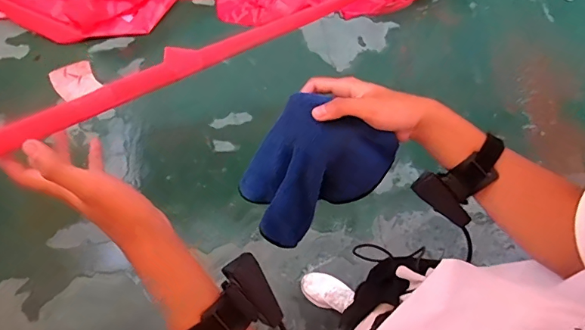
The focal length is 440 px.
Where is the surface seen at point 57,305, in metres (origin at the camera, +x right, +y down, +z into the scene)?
(-0.800, 0.478, 1.508)

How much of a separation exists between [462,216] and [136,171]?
55.63 inches

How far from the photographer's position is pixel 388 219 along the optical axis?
1641 millimetres

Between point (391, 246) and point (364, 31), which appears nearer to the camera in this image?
point (391, 246)

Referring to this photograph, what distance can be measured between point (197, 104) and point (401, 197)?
95.3 centimetres

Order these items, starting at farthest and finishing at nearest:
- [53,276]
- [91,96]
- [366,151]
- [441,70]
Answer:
[441,70], [53,276], [366,151], [91,96]

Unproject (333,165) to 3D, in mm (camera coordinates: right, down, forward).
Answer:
(47, 0, 504)

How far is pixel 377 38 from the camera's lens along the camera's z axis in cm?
198.0

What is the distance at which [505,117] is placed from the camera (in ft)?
6.013

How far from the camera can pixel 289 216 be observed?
0.532 m

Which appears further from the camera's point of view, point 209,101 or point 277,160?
point 209,101

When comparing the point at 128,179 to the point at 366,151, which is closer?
the point at 366,151

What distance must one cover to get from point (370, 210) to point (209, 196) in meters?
0.615

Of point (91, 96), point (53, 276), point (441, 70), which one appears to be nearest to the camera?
point (91, 96)

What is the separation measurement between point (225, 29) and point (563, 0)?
1.660m

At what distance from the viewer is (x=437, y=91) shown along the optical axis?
197.1 cm

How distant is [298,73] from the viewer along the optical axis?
6.217 ft

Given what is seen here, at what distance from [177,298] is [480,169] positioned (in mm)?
323

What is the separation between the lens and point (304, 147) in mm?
476

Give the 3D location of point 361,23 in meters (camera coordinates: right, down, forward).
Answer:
(0.314, -0.640, 2.009)

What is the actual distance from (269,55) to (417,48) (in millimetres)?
686

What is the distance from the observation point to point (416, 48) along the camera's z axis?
201.5 cm

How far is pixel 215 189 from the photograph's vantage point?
1.711 metres
